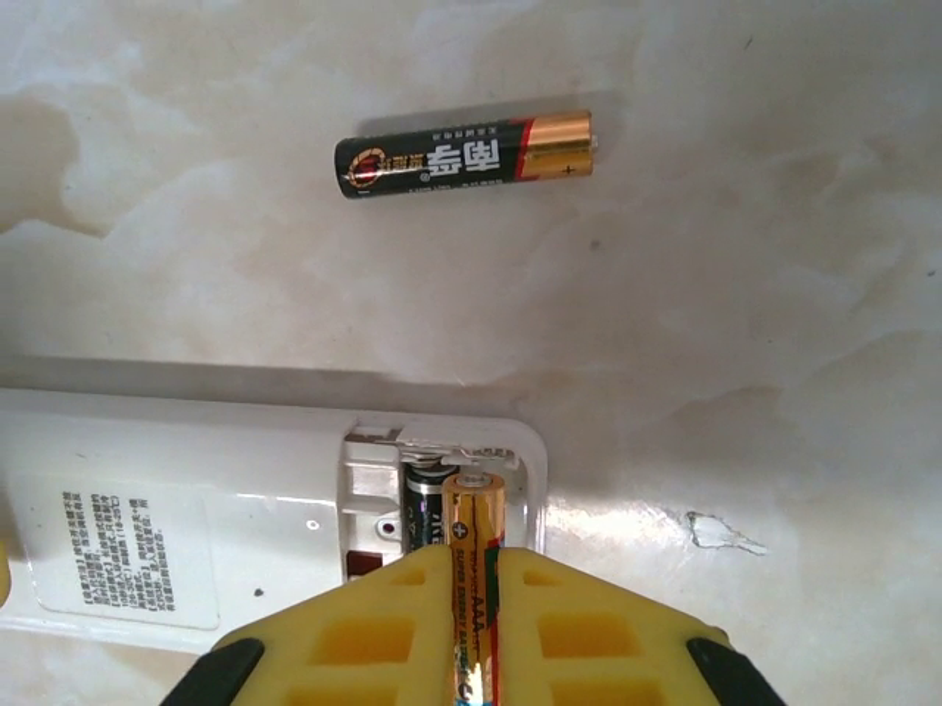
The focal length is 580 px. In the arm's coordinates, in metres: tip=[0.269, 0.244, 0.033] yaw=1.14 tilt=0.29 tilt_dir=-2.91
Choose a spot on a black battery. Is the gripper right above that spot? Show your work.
Black battery: pixel (423, 508)
Spot straight below the gripper: (490, 525)
Error right in the picture ≈ -0.011 m
Error up in the picture ≈ 0.006 m
Picture right, in the arm's axes = (cos(yaw), sin(yaw)) = (cos(1.14), sin(1.14)) = (0.418, 0.909)
Picture up, in the arm's axes = (-sin(yaw), cos(yaw)) = (-0.909, 0.418)
Move = error right × picture right + error up × picture up = -0.011 × (0.418, 0.909) + 0.006 × (-0.909, 0.418) = (-0.010, -0.007) m
Goal = tip + move = (0.269, 0.244) + (-0.010, -0.007) = (0.259, 0.237) m
Distance to move = √((-0.010)² + (-0.007)²) = 0.012 m
Lined up (within 0.02 m)? 0.012 < 0.02, so yes
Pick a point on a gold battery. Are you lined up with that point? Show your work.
Gold battery: pixel (557, 140)
Spot straight below the gripper: (490, 525)
Error right in the picture ≈ 0.010 m
Error up in the picture ≈ 0.069 m
Picture right, in the arm's axes = (cos(yaw), sin(yaw)) = (cos(1.14), sin(1.14)) = (0.418, 0.909)
Picture up, in the arm's axes = (-sin(yaw), cos(yaw)) = (-0.909, 0.418)
Move = error right × picture right + error up × picture up = 0.010 × (0.418, 0.909) + 0.069 × (-0.909, 0.418) = (-0.059, 0.038) m
Goal = tip + move = (0.269, 0.244) + (-0.059, 0.038) = (0.210, 0.282) m
Distance to move = √((-0.059)² + 0.038²) = 0.070 m
Lined up (within 0.02 m)? 0.070 ≥ 0.02, so no
